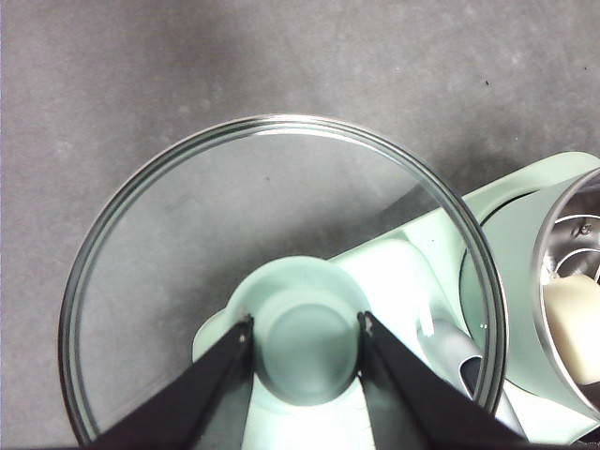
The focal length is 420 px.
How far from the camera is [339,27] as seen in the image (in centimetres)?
39.2

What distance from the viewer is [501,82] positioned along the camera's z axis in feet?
1.320

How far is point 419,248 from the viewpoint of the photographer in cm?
28.6

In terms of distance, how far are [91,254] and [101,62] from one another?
283mm

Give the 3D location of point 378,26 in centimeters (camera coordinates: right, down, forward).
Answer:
(6.6, -18.4, 39.6)

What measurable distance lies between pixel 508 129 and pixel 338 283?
1.139ft

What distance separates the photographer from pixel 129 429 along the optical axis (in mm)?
71

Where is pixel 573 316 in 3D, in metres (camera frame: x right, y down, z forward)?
(0.155, 0.053, 0.250)

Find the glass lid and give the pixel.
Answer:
[187,216]

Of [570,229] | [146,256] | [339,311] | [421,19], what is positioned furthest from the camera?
[421,19]

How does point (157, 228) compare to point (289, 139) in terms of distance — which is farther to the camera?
point (289, 139)

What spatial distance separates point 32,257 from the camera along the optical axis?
0.335 meters

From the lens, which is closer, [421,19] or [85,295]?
[85,295]

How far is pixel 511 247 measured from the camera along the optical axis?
0.264 meters

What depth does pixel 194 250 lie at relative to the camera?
13.85 inches

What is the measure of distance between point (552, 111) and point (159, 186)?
1.200 feet

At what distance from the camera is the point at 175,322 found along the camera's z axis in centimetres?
34.2

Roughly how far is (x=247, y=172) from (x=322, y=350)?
10.83 inches
